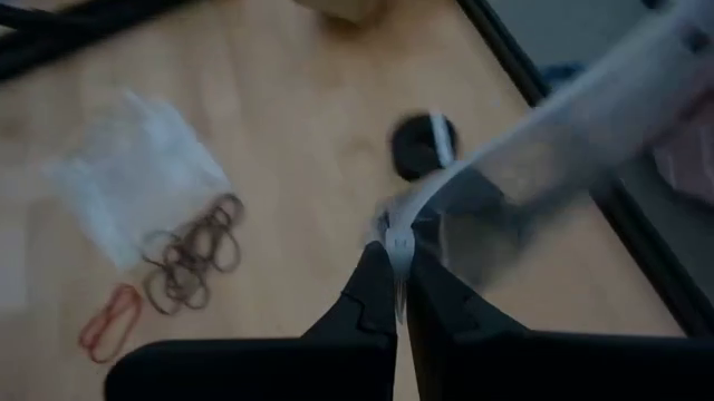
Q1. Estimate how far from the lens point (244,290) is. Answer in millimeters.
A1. roughly 368mm

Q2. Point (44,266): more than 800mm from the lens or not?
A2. no

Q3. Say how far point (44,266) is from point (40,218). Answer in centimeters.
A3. roughly 6.5cm

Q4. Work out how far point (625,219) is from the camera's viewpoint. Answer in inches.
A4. roughly 12.6in

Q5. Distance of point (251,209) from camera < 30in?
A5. yes

